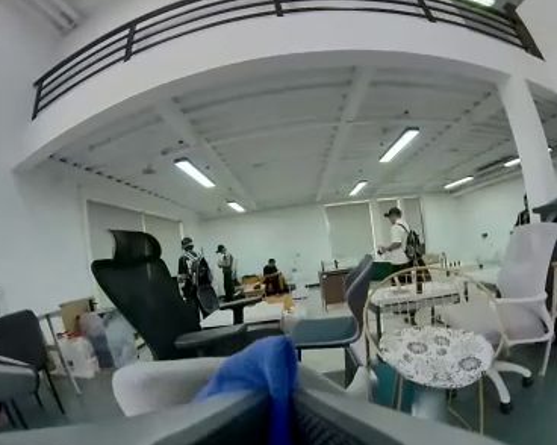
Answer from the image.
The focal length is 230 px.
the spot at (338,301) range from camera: 394 cm
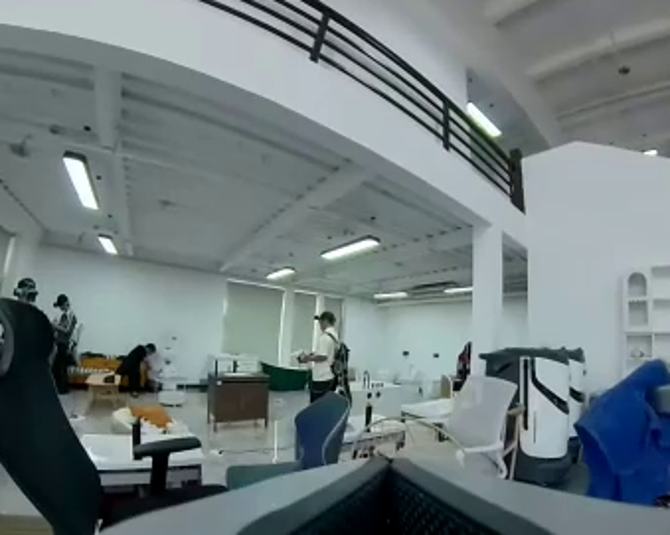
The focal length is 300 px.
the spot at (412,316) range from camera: 599 cm
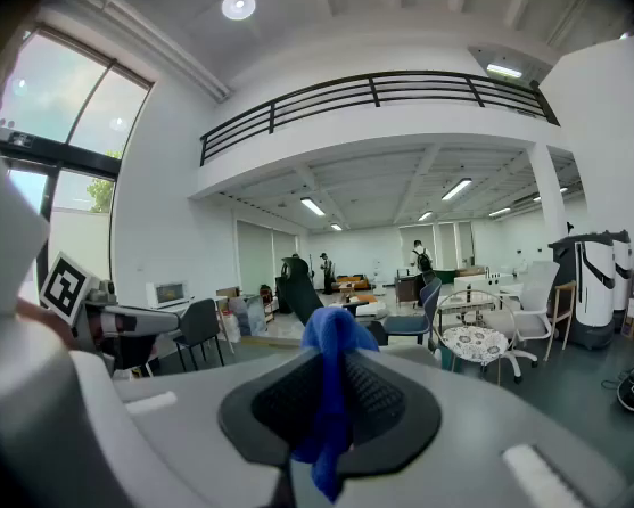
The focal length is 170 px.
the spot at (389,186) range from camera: 347 cm
